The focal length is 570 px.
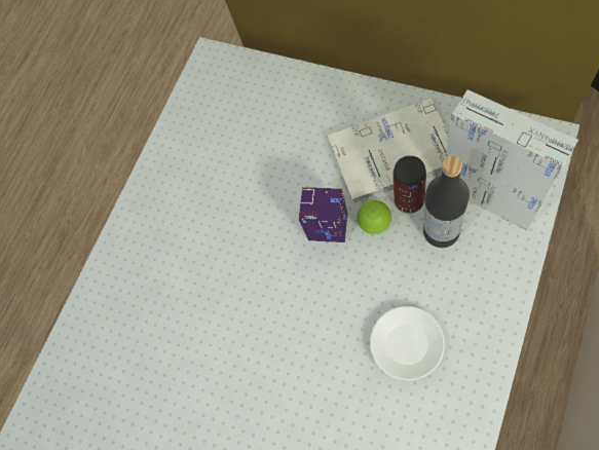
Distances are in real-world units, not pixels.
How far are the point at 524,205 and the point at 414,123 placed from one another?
12.43 inches

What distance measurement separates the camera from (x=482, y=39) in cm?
131.9

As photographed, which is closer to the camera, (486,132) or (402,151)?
(486,132)

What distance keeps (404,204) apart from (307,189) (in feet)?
0.664

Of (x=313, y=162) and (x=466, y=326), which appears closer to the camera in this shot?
(x=466, y=326)

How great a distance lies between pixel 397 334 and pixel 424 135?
0.436 meters

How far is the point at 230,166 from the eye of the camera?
52.01 inches

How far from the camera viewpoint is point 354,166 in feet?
4.073

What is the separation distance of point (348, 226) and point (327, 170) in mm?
144

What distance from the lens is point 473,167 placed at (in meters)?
1.060

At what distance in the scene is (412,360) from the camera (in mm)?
1092

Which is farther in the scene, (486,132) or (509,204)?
(509,204)

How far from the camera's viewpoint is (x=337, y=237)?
1.183 m

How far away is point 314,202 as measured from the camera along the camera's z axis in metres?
1.115

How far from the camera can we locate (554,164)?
89.5 centimetres

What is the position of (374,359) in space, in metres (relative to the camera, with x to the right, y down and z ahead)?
(0.144, 0.256, 1.087)

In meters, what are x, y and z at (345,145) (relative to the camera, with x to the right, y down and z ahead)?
(0.103, -0.175, 1.264)
